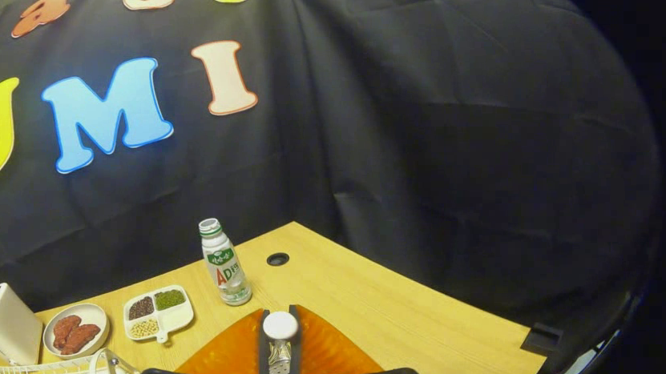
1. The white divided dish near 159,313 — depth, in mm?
352 millimetres
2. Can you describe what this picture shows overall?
A gripper with orange fingers reaches over a light wooden table, with a small capped container between the fingers. A bottle, a divided dish of small items and a bowl of brown food-like pieces sit on the table. Behind it hangs a dark cloth decorated with colourful letters.
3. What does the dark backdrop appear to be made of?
It appears to be made of black fabric, with visible folds and creases.
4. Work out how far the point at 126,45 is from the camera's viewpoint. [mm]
488 millimetres
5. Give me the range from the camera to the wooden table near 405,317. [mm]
351 millimetres
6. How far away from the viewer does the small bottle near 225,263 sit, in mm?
376 millimetres
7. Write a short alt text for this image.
Orange gripper fingers at a wooden table with a bottle and dishes, in front of a black curtain with large letters.
